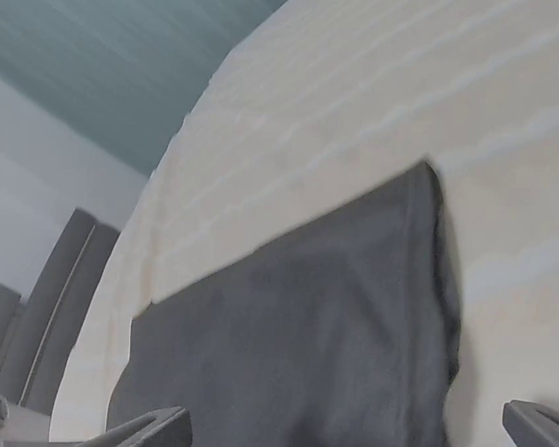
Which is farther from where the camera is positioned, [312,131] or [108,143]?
[108,143]

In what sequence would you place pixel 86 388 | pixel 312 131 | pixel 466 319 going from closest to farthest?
pixel 466 319, pixel 312 131, pixel 86 388

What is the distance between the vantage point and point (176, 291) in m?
0.336

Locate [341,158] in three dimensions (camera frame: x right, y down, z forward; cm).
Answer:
(4.8, -5.2, 26.6)

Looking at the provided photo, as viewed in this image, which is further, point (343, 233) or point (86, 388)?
point (86, 388)

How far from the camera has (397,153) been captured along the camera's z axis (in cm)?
21.9

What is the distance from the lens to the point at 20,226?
1847 millimetres

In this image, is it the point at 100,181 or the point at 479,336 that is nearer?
the point at 479,336

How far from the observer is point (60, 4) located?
1518 mm

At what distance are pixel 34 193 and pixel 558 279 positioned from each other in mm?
2465

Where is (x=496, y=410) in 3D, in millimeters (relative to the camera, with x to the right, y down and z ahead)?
(76, 67, 97)

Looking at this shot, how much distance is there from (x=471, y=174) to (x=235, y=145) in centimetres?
37.3

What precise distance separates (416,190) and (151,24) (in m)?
1.899

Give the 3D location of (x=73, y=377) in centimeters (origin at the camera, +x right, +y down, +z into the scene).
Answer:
(-37.2, 26.3, 53.6)

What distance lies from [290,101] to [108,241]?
2.037 metres

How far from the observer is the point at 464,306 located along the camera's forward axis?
0.423ft

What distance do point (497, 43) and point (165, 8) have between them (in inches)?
69.92

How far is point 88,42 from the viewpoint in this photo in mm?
1693

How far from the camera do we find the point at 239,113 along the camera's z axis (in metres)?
0.582

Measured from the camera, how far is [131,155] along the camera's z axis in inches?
91.36

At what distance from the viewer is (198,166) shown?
583 millimetres

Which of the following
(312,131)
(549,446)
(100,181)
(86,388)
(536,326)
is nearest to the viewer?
(549,446)
